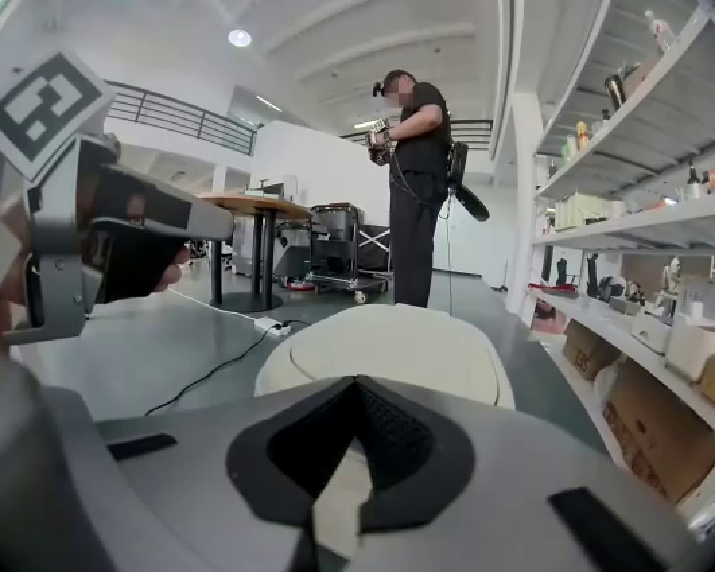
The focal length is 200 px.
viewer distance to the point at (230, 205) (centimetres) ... 115.4
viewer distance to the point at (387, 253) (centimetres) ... 231.9
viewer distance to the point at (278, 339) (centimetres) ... 96.3
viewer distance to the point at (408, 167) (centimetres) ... 98.3
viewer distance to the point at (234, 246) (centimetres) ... 240.7
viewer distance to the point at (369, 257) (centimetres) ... 239.0
